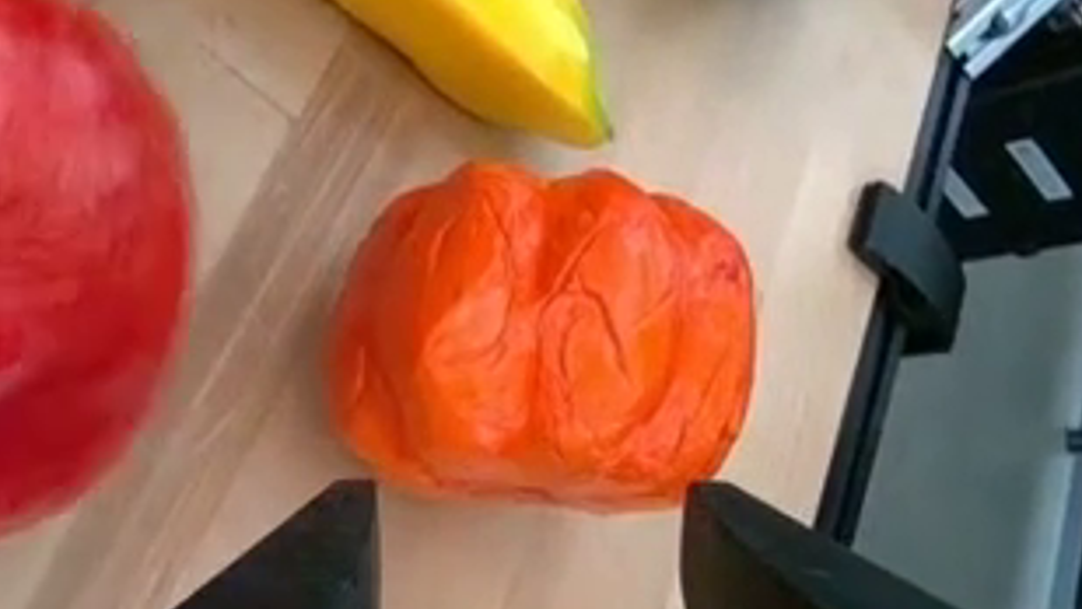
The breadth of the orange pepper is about 0.070 meters.
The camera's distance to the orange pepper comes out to 0.177 meters.
